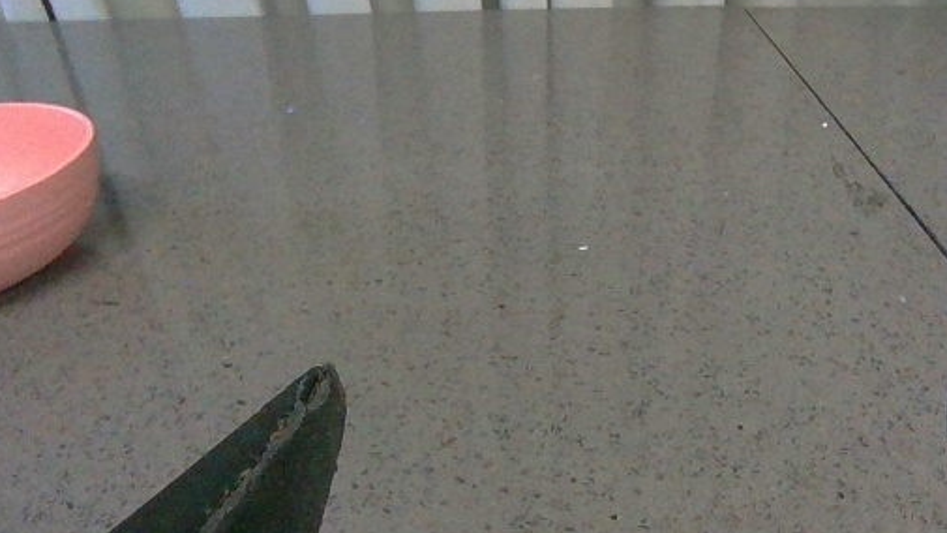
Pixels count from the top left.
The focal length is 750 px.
For the fingers to line up with the bowl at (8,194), the hand should shift 23 centimeters to the left.
In camera coordinates, the bowl has a depth of 29 centimeters.
